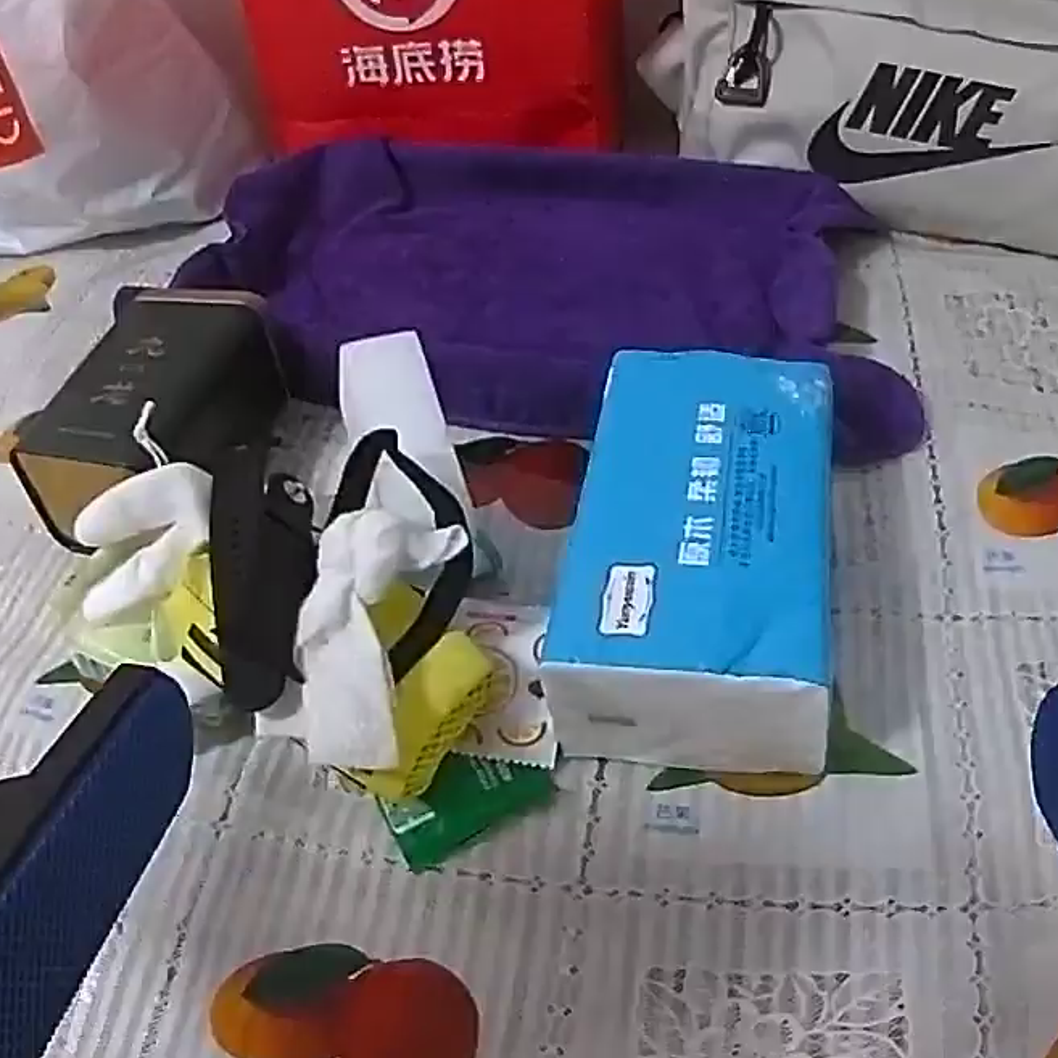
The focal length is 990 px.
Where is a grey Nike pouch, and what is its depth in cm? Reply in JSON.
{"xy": [999, 78], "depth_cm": 51.2}
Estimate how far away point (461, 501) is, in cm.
33.5
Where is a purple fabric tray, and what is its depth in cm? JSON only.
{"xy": [525, 266], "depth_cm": 55.6}
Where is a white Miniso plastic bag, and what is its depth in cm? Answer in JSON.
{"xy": [70, 107], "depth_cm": 52.6}
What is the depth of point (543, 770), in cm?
31.0
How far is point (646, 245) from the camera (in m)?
0.565
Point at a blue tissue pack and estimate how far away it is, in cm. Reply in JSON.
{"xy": [686, 644], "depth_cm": 28.6}
